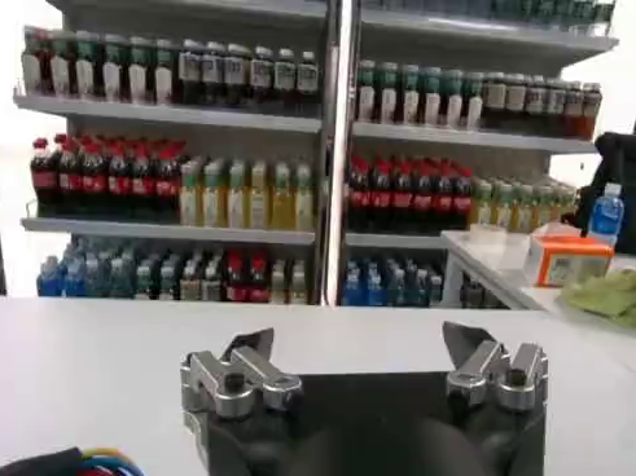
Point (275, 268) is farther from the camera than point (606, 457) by 1134 millimeters.
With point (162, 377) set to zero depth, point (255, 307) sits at 187 millimeters.
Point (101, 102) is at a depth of 1310 millimeters.
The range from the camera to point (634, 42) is 1779 millimeters.
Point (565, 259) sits 819 millimeters from the camera.
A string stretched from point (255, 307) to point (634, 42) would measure 2094 millimeters.
